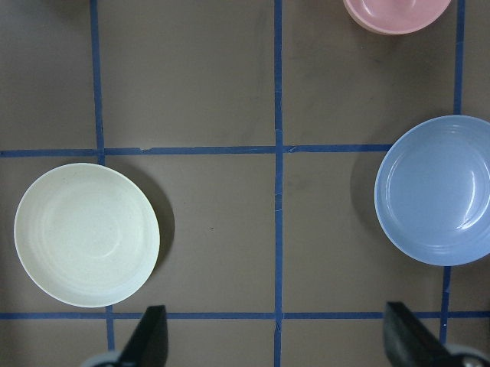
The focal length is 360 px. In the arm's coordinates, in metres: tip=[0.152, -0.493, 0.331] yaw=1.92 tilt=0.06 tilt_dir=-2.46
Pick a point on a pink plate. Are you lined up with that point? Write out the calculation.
Pink plate: at (383, 17)
Where the gripper would land: (261, 211)
Gap right in the picture ≈ 0.161 m
Gap up in the picture ≈ 0.251 m
Picture right, in the arm's axes = (cos(yaw), sin(yaw)) = (cos(1.92), sin(1.92)) = (-0.342, 0.940)
Picture up, in the arm's axes = (-sin(yaw), cos(yaw)) = (-0.940, -0.342)
Move = gap right × picture right + gap up × picture up = 0.161 × (-0.342, 0.940) + 0.251 × (-0.940, -0.342) = (-0.291, 0.065) m
Goal = tip + move = (0.152, -0.493) + (-0.291, 0.065) = (-0.139, -0.428) m
Length of the move = √((-0.291)² + 0.065²) = 0.298 m
Lined up (within 0.02 m)? 0.298 ≥ 0.02, so no
